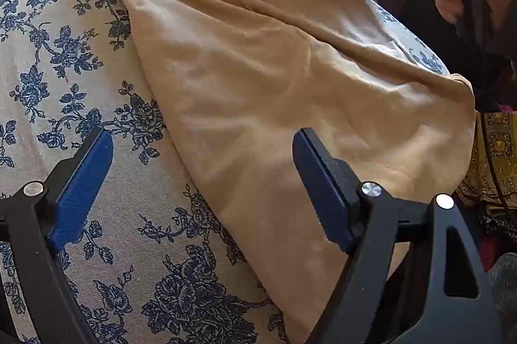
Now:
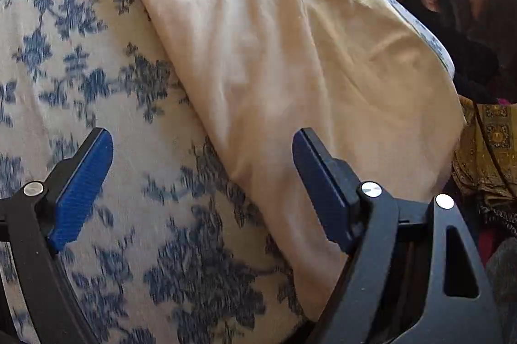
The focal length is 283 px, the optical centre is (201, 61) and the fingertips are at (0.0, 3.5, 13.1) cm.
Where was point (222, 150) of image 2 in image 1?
[215, 193]
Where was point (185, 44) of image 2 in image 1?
[179, 84]
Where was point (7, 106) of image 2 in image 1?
[8, 146]
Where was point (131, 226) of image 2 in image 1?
[130, 264]
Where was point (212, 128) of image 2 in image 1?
[204, 170]
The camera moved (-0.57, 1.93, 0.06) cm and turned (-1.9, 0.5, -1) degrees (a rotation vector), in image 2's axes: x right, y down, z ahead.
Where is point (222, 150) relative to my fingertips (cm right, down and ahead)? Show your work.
Same point in image 1: (215, 193)
Lens distortion: too large to triangulate
Estimated depth ≈ 14.1 cm
Right of the camera ≈ 1.1 cm
Down from the camera ≈ 4.6 cm
Offset = (right, down, depth) - fingertips = (1.1, 4.6, 14.1) - (0.0, 3.5, 13.1) = (1.1, 1.1, 1.0) cm
Between the fingers? maybe
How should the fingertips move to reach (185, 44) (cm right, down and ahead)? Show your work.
Same point in image 1: (179, 84)
Lens distortion: small
Corrected for the turn = (179, 84) rotated by (1.9, -0.5, 1) degrees = (176, 74)
Parallax in y = 74 - 44 = 30 px
Pixels from centre = 74 - 61 = 13 px
Depth = (focal length × move down - pixels from centre × move ahead) / parallax = (283 × 1.93 - 13 × 0.06) / 30 = (546.19 - 0.78) / 30 = 545.41 / 30 = 18.2 cm
Right of the camera = (x - centre x) × depth / focal length = (185 - 201) × 18.2 / 283 = -1.0 cm
Down from the camera = (y - centre y) × depth / focal length = (44 - 61) × 18.2 / 283 = -1.1 cm
Offset = (right, down, depth) - fingertips = (-1.0, -1.1, 18.2) - (0.0, 3.5, 13.1) = (-1.0, -4.6, 5.1) cm
Between the fingers? no
